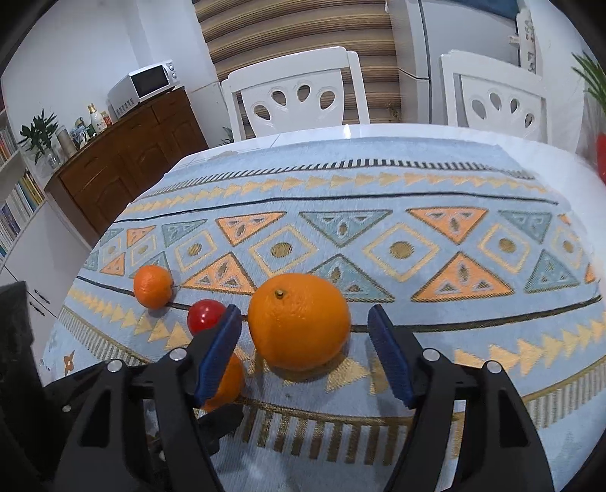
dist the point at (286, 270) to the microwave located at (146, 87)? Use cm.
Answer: ~165.3 centimeters
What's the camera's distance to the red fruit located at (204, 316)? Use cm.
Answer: ~14.1 centimeters
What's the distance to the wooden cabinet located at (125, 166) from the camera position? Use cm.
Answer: ~95.2 centimeters
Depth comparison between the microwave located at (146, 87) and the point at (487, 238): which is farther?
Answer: the microwave located at (146, 87)
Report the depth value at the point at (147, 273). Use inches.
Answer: ~6.9 inches
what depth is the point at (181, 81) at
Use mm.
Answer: ~1301 millimeters
